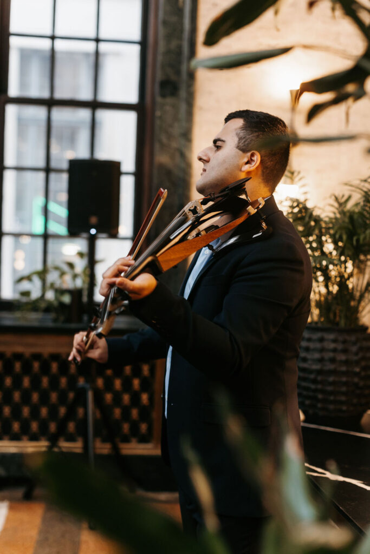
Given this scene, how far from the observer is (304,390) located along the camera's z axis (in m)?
2.60

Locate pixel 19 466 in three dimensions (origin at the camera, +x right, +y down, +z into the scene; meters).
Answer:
(-1.02, 1.16, 3.38)

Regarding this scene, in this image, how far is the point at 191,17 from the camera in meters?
3.48

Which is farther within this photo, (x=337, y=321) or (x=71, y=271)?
(x=71, y=271)

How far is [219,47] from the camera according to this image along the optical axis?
3.45m

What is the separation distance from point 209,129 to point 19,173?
4.40 ft

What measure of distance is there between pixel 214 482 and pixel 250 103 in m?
2.85

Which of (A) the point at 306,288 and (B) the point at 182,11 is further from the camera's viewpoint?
(B) the point at 182,11

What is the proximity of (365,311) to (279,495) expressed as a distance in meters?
3.47

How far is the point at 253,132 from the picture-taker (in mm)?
1366

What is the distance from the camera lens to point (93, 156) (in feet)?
12.5

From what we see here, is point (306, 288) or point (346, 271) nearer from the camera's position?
point (306, 288)

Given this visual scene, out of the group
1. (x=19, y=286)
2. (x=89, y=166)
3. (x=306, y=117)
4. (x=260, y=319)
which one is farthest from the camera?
(x=19, y=286)

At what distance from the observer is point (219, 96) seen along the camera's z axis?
3.57m

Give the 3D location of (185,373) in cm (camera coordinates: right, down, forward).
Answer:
(0, 23, 133)

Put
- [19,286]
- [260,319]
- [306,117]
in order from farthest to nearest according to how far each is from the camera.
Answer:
[19,286] → [260,319] → [306,117]

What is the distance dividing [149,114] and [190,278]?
256cm

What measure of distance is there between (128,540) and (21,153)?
12.7ft

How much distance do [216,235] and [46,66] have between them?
318cm

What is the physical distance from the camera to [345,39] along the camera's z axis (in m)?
3.58

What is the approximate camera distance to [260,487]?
30 cm

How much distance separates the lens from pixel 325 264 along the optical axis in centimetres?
272

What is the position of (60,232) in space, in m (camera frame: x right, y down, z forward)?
(-0.86, -0.30, 3.81)
